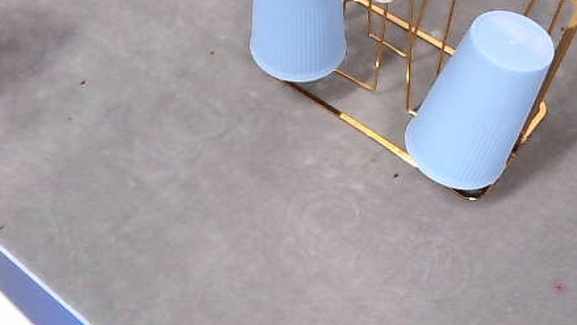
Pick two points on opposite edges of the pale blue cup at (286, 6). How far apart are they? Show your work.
Real size ≈ 6.8 cm
Endpoints: (253, 6), (342, 6)
Size in pixels = 342 − 253 = 89 px
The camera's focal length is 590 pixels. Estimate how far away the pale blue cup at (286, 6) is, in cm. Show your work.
Distance from the camera = focal length × real size ÷ size in pixels = 590 × 6.8 ÷ 89 = 45.1 cm
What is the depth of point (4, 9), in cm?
57.4
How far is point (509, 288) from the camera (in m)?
0.461
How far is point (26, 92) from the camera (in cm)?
53.2
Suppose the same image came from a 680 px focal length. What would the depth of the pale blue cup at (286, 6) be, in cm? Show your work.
Distance from the camera = focal length × real size ÷ size in pixels = 680 × 6.8 ÷ 89 = 52.0 cm
